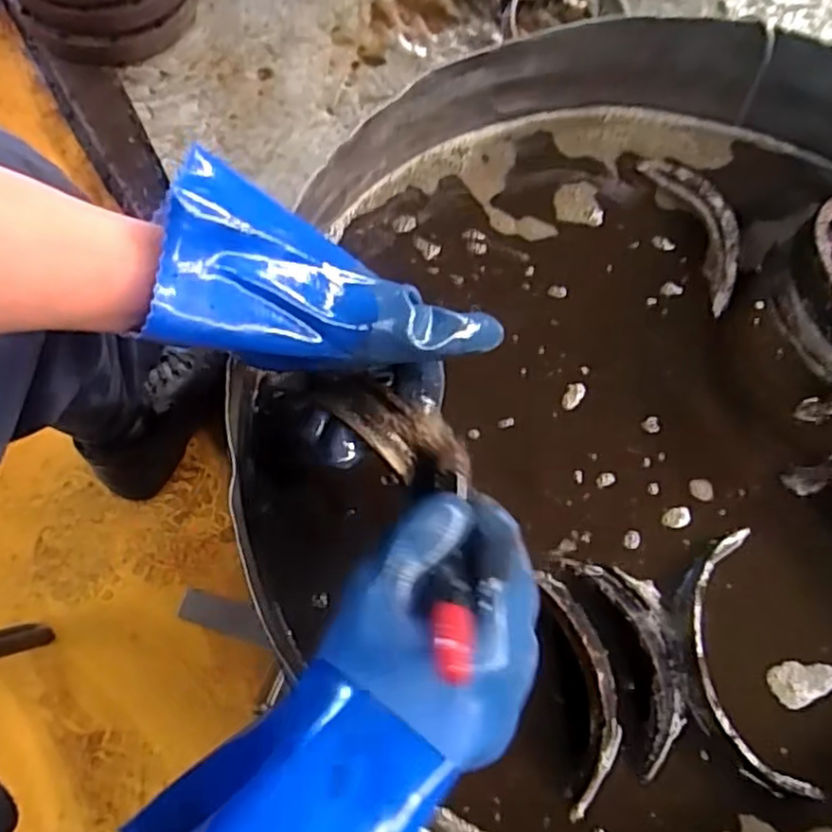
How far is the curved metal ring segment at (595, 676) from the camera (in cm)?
42.6
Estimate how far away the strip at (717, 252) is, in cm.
54.1
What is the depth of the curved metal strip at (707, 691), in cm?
44.0
